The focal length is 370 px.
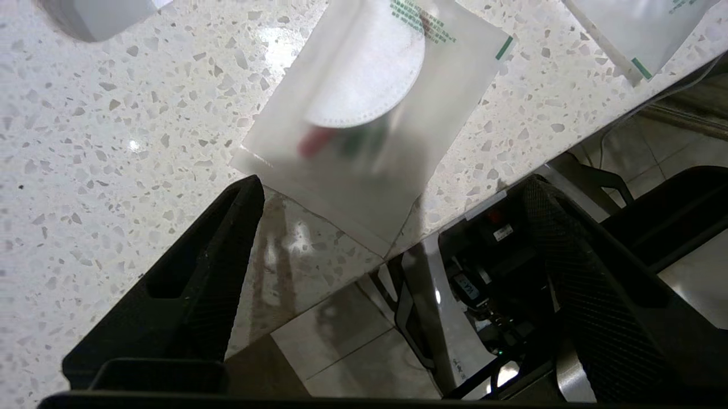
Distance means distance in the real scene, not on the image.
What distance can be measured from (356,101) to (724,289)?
0.238m

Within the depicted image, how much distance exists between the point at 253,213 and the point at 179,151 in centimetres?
4.3

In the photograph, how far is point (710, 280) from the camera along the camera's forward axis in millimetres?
221

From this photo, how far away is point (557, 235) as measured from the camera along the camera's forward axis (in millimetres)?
111

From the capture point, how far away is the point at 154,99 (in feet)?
0.464

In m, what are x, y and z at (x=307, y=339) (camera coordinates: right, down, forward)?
(-0.155, 0.370, 1.028)

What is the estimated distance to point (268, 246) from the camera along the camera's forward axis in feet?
0.484

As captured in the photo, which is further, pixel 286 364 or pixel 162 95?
pixel 286 364

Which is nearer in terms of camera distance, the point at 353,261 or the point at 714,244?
the point at 353,261

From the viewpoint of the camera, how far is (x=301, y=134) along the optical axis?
14.1 centimetres

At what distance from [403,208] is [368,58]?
59 mm

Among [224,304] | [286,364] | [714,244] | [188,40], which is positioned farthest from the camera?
[286,364]

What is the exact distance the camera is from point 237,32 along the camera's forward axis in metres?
0.141

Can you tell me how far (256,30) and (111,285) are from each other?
0.378 feet

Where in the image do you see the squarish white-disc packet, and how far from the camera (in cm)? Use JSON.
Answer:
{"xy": [364, 114], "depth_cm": 14.2}

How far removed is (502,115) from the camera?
0.148 m

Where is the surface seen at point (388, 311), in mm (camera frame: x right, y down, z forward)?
(71, 294, 1036)

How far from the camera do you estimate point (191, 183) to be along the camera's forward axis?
0.144 metres
